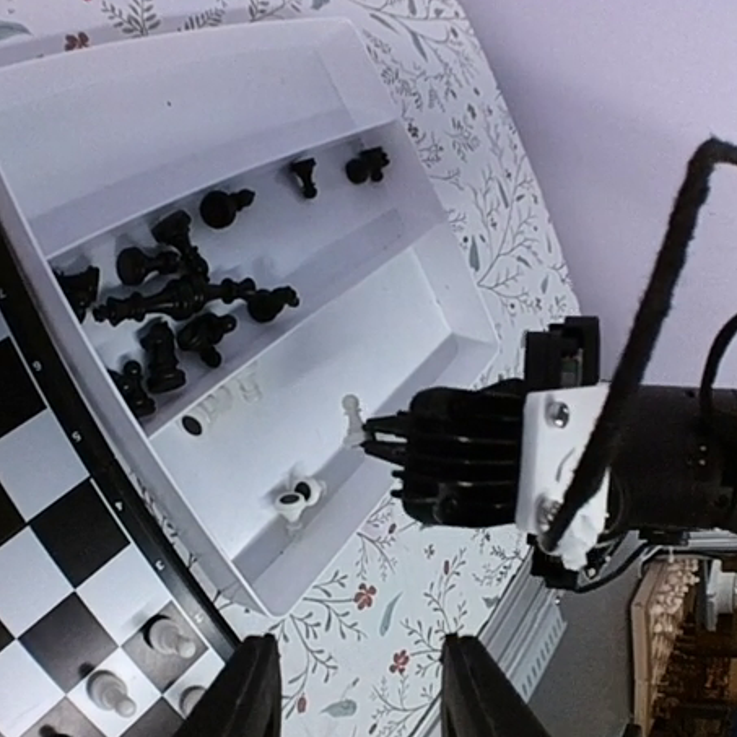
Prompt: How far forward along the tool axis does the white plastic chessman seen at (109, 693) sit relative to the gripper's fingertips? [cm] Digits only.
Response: 4

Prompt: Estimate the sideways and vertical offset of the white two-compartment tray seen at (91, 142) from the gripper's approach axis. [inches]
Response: 5 to the left; 4 up

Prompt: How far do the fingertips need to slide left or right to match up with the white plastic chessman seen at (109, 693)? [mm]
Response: 99 to the left

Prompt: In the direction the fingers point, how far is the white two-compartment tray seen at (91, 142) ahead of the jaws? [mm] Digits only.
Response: 187

